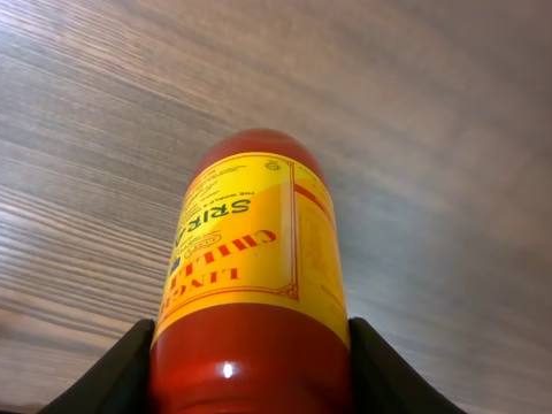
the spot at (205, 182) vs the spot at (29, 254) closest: spot at (205, 182)
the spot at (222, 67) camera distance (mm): 322
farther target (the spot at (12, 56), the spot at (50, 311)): spot at (50, 311)
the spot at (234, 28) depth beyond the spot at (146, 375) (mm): 252
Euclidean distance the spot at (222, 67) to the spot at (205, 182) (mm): 230
